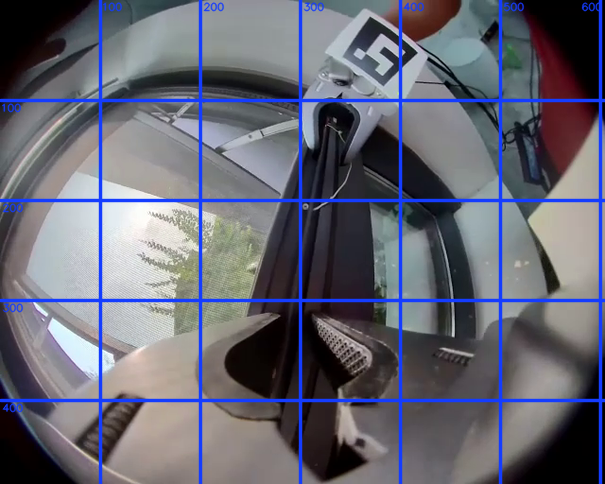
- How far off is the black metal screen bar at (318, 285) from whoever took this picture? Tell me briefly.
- I'd say 11.6 cm.
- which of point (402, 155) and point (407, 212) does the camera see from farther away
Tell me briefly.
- Point (407, 212) is the farther one.
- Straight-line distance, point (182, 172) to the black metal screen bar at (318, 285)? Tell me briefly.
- Approximately 56.2 cm.
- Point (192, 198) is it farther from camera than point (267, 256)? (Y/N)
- Y
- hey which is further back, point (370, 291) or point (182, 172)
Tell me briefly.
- Point (182, 172) is more distant.
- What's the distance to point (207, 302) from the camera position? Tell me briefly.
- It's 35.5 cm away.
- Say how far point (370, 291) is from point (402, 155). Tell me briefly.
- Approximately 49.8 cm.
